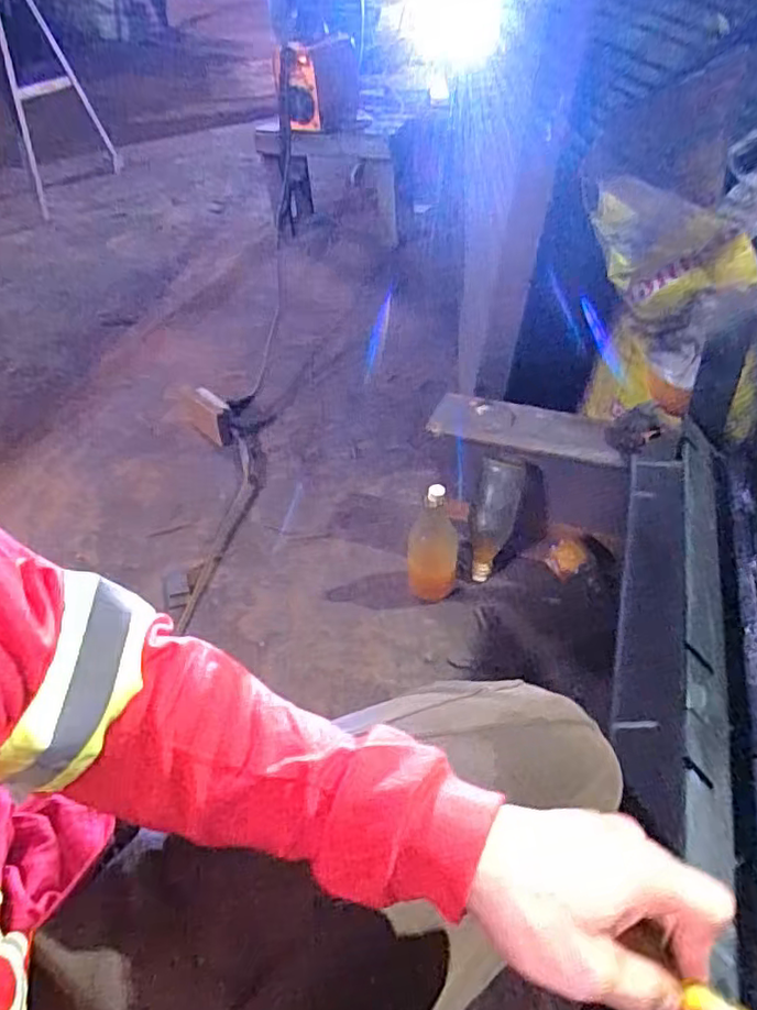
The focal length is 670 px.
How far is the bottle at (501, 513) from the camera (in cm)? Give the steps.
Edges: (508, 459), (474, 582)
Actual span ≈ 18.1 cm
Apparent span = sqrt((508 - 474)^2 + (582 - 459)^2) = 128 px
Distance = focal length * actual span / apparent span = 670 * 18.1 / 128 = 94.7 cm
